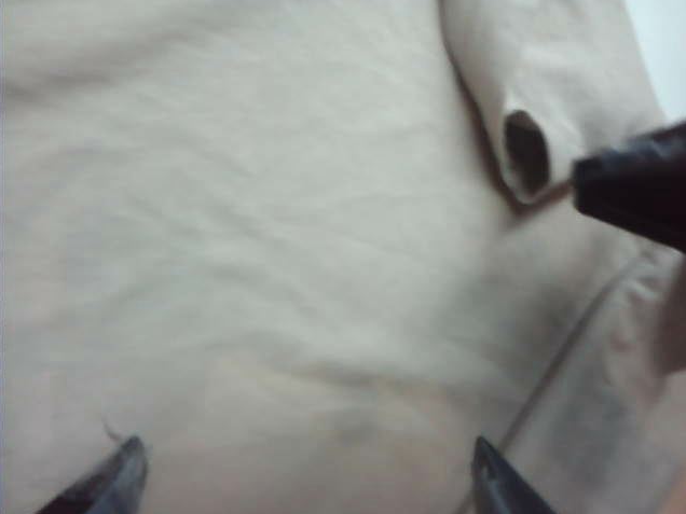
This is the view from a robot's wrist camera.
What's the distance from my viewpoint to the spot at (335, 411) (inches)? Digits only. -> 6.8
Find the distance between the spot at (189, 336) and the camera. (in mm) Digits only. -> 148
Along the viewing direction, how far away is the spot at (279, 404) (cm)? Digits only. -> 16.1
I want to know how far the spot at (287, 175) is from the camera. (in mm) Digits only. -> 168
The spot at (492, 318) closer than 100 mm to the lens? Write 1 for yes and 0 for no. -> 0
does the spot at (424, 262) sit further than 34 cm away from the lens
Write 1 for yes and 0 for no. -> 0
